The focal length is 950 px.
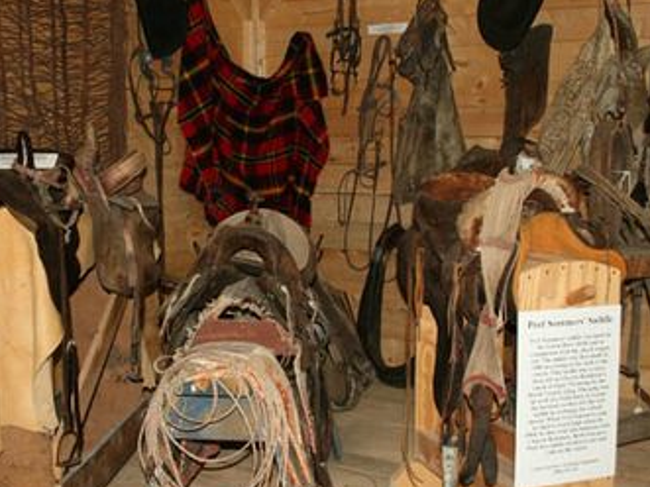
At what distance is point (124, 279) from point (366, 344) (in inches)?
71.2

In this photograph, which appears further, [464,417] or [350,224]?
[350,224]

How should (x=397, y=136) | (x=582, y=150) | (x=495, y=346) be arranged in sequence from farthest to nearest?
1. (x=397, y=136)
2. (x=582, y=150)
3. (x=495, y=346)

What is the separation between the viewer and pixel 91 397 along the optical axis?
312 centimetres

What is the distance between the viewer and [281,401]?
243 centimetres

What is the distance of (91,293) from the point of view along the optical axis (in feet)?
11.3

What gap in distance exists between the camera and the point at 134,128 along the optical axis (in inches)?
179

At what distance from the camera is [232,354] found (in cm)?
247

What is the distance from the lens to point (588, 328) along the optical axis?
2613mm

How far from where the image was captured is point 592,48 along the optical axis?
3.95 m

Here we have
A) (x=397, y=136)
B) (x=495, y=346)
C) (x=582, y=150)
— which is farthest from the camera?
(x=397, y=136)

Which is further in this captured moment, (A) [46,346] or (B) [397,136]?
(B) [397,136]

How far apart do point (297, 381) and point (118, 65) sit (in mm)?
2250

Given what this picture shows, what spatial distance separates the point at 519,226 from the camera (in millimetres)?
2595

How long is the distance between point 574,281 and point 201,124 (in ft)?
8.50

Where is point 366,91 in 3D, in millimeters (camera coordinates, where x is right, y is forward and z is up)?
(208, 4771, 765)

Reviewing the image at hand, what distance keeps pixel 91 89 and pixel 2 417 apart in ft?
6.38

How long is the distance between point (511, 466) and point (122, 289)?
4.26 feet

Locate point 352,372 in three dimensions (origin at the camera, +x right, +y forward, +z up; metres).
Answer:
(0.11, 3.74, -0.50)

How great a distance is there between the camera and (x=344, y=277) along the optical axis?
5.08 metres

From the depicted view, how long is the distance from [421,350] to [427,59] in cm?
185

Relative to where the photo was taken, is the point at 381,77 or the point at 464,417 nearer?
the point at 464,417

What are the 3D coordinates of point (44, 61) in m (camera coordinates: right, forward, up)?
(-1.19, 4.01, 0.77)
